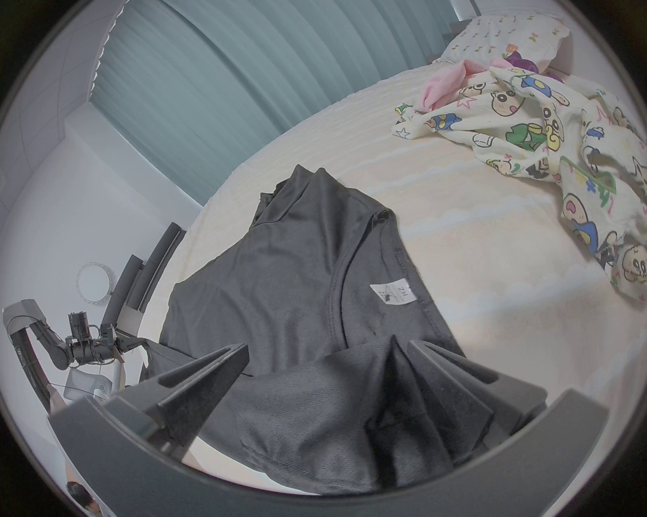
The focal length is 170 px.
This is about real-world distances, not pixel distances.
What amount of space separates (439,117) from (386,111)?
0.856 feet

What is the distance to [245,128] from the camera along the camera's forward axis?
1.264 metres

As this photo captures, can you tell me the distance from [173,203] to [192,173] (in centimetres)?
52.1

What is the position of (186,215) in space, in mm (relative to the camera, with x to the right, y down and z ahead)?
(-1902, -590, 2001)

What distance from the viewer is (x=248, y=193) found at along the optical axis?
523mm

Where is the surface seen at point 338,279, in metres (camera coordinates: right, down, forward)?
(0.014, 0.019, 0.156)

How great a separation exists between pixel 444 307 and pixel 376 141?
0.972 ft

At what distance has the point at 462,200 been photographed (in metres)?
0.132

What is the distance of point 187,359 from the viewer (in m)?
0.216

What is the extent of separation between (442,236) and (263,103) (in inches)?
64.78

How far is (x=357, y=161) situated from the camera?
0.871 feet

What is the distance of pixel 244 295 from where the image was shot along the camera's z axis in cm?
22.7

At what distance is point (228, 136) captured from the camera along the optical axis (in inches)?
52.75

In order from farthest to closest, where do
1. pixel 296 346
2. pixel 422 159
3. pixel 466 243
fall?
1. pixel 422 159
2. pixel 296 346
3. pixel 466 243

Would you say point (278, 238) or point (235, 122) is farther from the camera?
point (235, 122)

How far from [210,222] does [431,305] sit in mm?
774

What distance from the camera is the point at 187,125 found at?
120.0 cm

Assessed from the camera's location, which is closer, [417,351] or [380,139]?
[417,351]

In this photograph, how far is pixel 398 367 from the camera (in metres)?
0.092

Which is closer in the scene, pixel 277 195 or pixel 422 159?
pixel 422 159

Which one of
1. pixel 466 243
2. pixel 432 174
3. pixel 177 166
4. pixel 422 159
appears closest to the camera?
pixel 466 243

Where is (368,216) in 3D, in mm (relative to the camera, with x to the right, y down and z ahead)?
(45, -42, 168)

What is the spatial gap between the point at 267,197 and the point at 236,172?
1.129 meters
